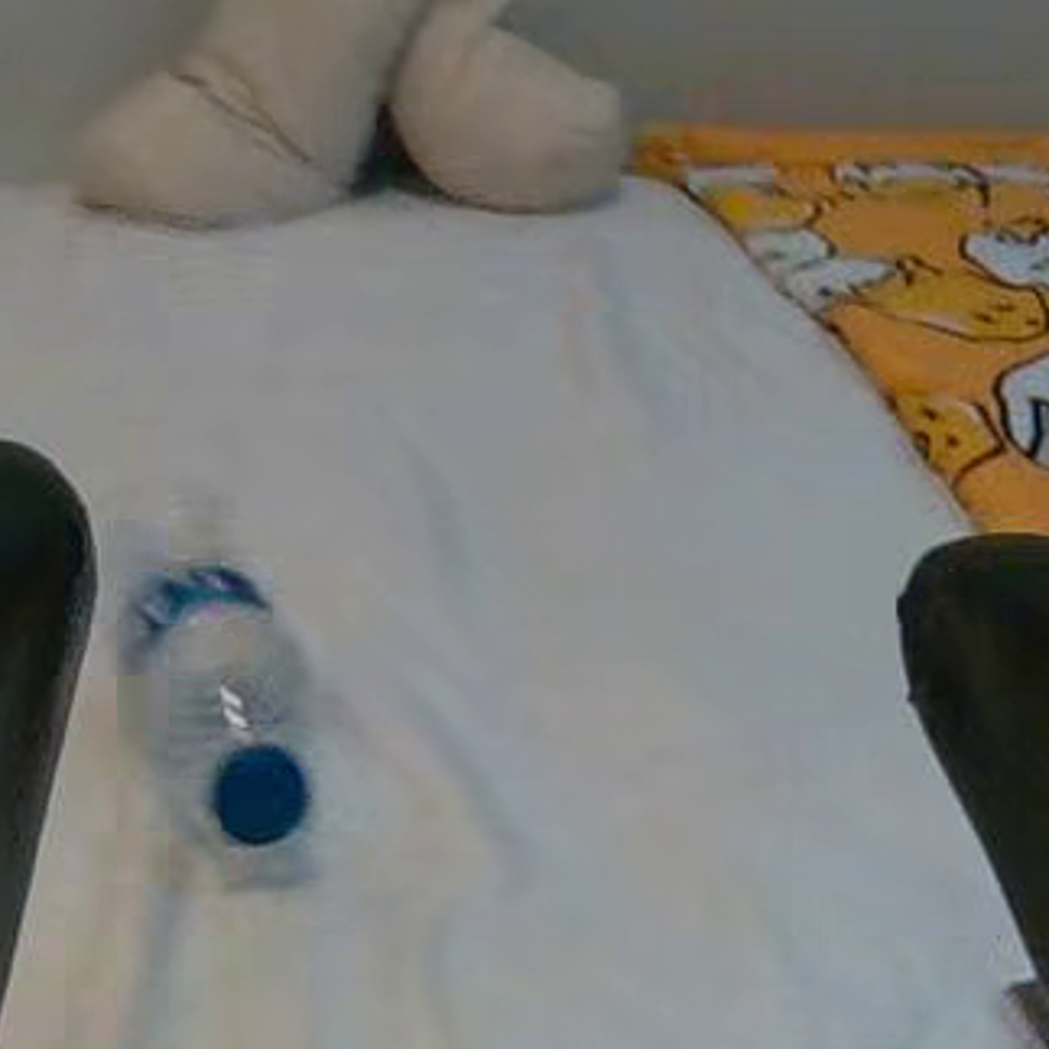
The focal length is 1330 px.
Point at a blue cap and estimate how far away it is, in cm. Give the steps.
Location: (258, 794)
Edge pixels: (212, 795), (306, 795)
Apparent size = 306 - 212 = 94 px
True size ≈ 2.8 cm
Depth = focal length * true size / apparent size = 1330 * 2.8 / 94 = 39.6 cm
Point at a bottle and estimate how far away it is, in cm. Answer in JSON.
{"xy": [215, 670], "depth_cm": 42.3}
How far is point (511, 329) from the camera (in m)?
0.85
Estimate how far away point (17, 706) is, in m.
0.09
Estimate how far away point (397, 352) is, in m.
0.82
